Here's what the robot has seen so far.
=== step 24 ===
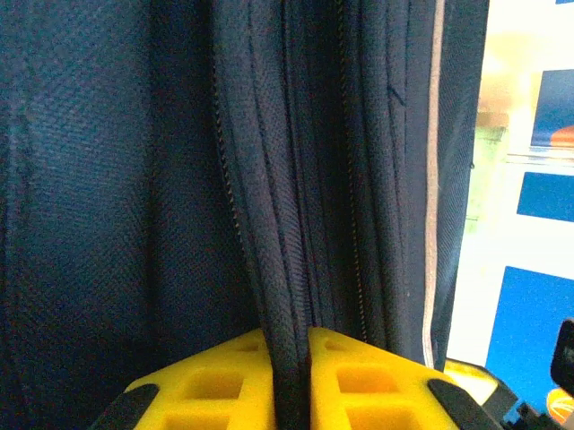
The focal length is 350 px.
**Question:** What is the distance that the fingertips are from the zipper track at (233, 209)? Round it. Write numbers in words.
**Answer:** Four centimetres.

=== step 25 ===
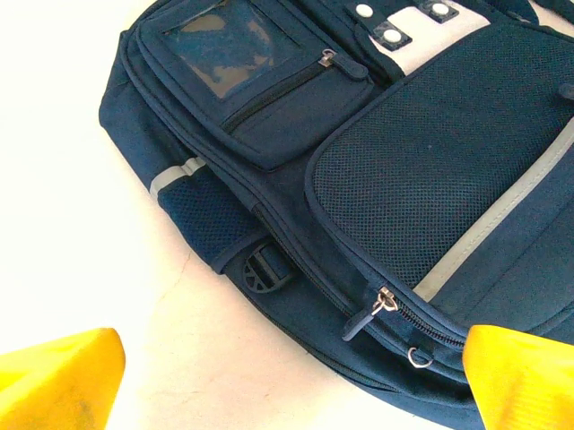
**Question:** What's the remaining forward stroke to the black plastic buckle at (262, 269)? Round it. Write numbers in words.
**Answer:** Thirteen centimetres.

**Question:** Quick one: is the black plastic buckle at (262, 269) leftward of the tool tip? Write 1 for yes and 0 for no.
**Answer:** 1

